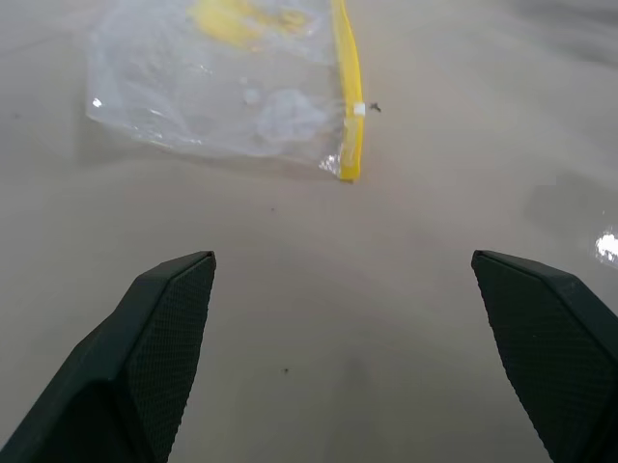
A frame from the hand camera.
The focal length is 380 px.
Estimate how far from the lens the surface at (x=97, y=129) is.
183 millimeters

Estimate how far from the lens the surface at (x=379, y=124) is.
207 millimeters

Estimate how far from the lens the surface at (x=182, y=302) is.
78 millimeters

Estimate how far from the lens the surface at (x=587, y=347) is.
61 millimeters

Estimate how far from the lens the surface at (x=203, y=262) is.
91 millimeters

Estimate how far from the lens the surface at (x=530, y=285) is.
77 millimeters

